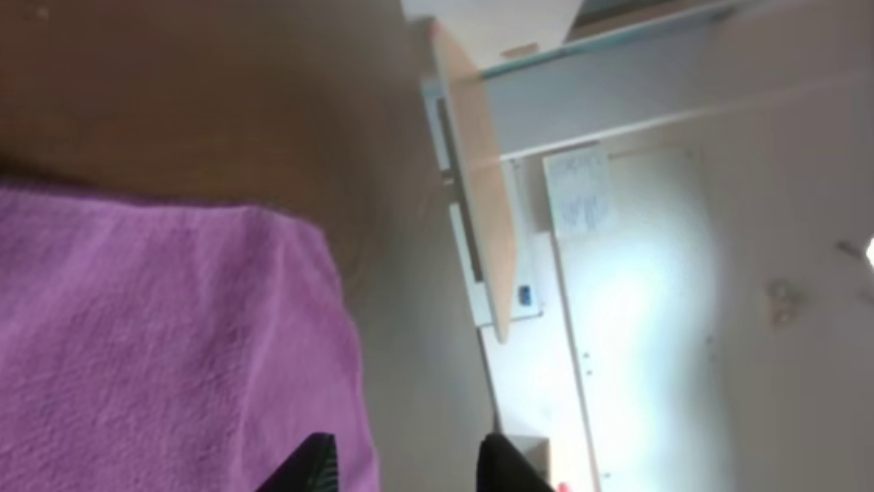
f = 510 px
Query: how far sideways is the cloth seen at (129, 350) from the tool tip
A) left 10 cm
B) right 10 cm
Result: A
Query: tcp to the cloth along the approach axis, how far
A) 8 cm
B) 18 cm
Result: A
